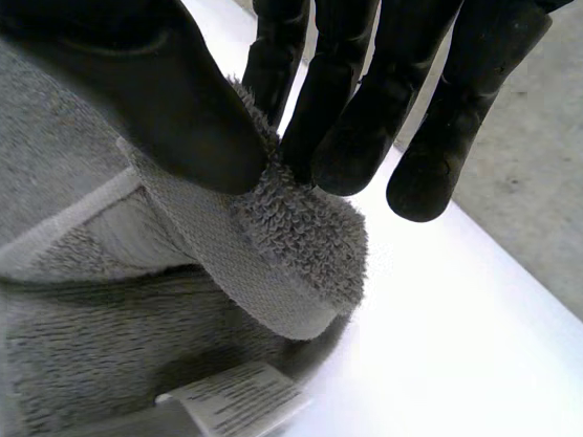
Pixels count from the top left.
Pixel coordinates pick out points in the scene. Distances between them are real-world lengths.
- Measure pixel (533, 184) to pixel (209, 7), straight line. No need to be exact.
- 0.60 m
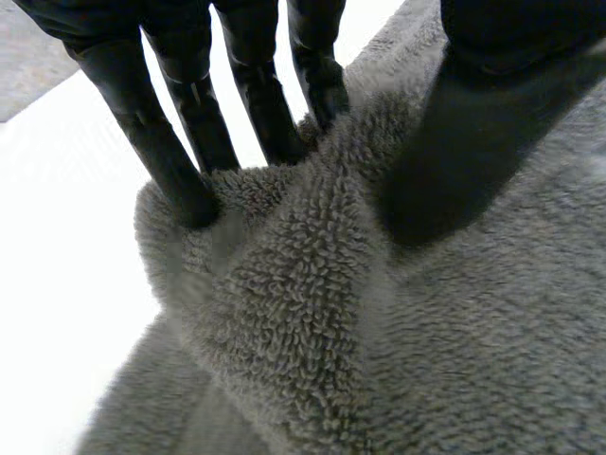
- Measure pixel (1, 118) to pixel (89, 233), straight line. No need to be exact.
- 0.31 m
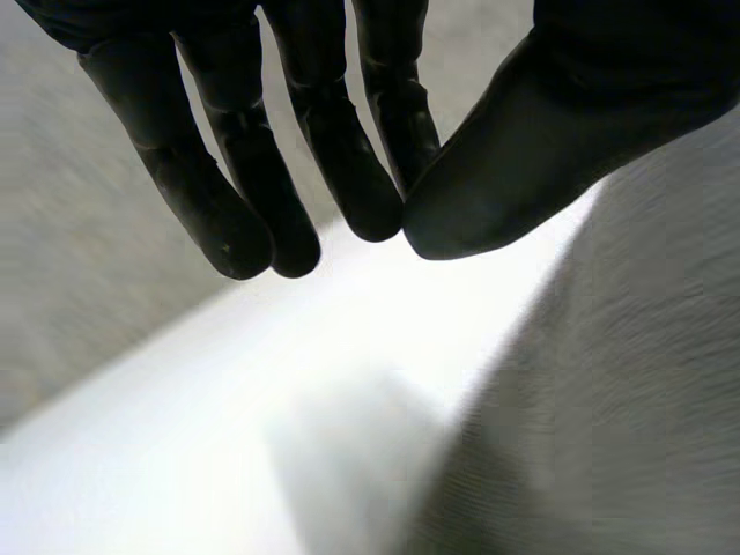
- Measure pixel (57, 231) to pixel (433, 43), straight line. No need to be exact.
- 0.60 m
